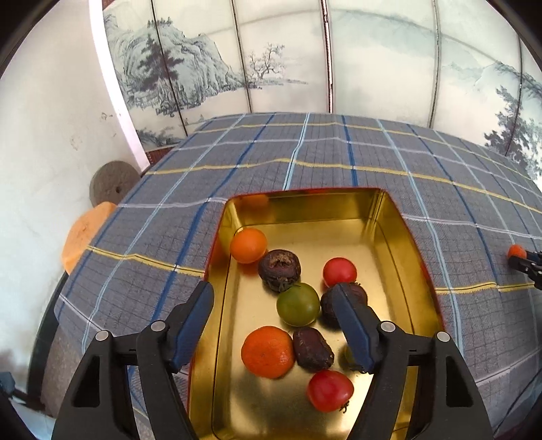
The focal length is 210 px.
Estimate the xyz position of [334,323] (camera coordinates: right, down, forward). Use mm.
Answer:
(52, 79, 156)

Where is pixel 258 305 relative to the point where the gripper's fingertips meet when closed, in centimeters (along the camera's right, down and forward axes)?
(-1.2, 3.6, 5.3)

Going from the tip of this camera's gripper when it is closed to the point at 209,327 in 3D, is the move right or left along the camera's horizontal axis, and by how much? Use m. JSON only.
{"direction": "left", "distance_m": 0.050}

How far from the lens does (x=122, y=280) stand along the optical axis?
0.213 m

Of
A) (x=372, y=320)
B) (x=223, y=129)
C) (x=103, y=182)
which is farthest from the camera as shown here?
(x=103, y=182)

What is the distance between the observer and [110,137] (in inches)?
44.36

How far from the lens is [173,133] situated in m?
1.258

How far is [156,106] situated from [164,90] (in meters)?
0.141

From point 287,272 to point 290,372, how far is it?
87mm

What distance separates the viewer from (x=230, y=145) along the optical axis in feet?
1.425

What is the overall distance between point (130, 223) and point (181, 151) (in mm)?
248

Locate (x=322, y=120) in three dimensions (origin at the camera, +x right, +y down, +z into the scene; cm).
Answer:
(13.8, -29.4, 49.8)

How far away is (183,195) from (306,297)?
268mm

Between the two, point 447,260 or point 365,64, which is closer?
point 447,260

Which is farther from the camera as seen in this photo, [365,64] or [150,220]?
[365,64]

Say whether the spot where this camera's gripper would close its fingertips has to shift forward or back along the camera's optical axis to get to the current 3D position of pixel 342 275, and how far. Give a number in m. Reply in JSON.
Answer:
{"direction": "forward", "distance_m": 0.035}

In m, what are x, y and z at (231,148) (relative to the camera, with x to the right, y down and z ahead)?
(-0.087, -0.173, 0.419)

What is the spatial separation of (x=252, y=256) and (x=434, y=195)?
11.69 inches

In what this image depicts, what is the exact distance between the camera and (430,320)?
0.115m

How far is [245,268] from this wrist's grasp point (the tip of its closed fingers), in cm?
8.6

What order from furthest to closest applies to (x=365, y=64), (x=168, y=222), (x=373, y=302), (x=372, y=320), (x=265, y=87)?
(x=265, y=87), (x=365, y=64), (x=168, y=222), (x=373, y=302), (x=372, y=320)

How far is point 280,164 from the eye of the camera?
1.114 feet

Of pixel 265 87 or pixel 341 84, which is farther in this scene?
pixel 265 87

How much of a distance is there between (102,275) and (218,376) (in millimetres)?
225

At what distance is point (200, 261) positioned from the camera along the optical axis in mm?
226

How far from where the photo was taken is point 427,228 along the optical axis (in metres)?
0.216

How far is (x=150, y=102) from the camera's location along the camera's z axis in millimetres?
1069
